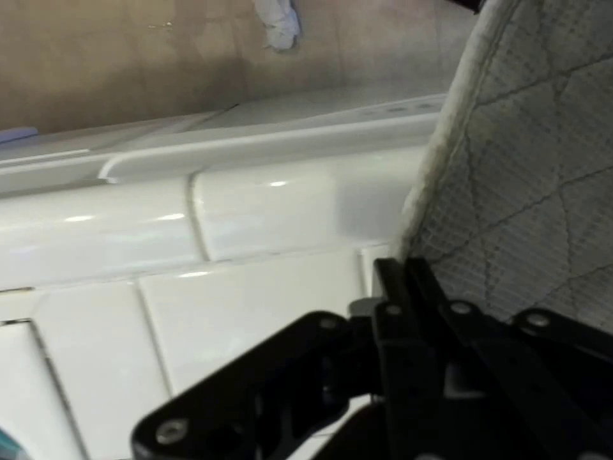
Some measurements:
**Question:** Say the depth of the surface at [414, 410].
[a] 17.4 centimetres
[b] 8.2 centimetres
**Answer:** [b] 8.2 centimetres

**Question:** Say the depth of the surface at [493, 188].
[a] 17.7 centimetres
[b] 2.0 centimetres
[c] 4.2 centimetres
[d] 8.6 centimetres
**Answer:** [a] 17.7 centimetres

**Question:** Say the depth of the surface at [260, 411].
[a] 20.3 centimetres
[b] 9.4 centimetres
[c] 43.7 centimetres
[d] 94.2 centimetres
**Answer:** [b] 9.4 centimetres

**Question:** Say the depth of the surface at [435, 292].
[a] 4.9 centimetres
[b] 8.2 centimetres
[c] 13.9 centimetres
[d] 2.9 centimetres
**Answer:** [c] 13.9 centimetres

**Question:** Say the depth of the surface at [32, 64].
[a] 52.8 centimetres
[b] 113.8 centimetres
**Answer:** [b] 113.8 centimetres

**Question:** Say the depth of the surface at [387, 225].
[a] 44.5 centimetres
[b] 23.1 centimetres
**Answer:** [b] 23.1 centimetres

